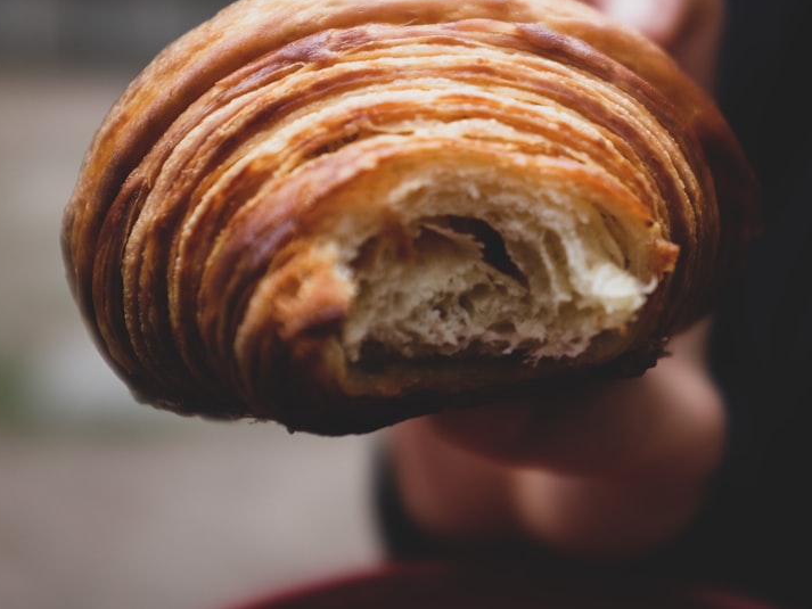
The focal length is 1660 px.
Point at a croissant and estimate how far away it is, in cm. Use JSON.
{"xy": [398, 202], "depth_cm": 21.8}
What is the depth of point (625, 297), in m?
0.223
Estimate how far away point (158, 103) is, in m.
0.238
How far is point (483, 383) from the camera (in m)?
0.232
